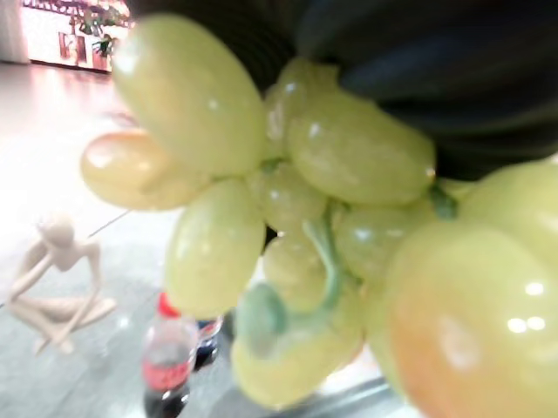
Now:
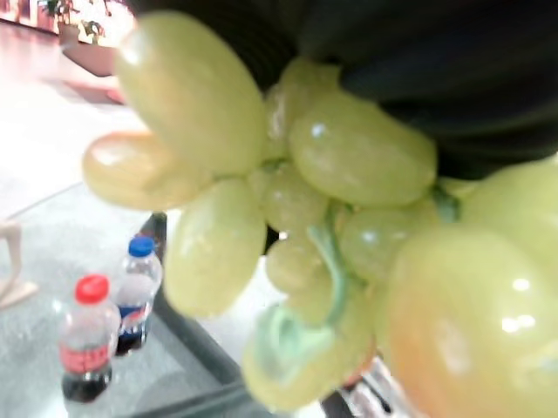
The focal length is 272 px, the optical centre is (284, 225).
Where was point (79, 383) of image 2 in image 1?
[161, 401]
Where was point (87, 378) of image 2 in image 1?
[168, 396]
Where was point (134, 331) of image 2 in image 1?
[207, 345]
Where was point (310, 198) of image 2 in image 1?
moved
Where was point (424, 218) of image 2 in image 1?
moved
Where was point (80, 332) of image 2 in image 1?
[162, 347]
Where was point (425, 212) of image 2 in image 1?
moved
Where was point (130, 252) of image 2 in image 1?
hidden
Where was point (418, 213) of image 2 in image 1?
moved
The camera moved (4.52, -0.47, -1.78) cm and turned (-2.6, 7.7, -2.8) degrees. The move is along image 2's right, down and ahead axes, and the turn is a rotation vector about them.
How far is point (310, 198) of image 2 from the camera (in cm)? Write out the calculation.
Same point in image 1: it moved, so can't triangulate
Depth ~ 7.5 cm
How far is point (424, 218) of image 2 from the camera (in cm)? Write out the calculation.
Same point in image 1: it moved, so can't triangulate
Depth ~ 6.5 cm
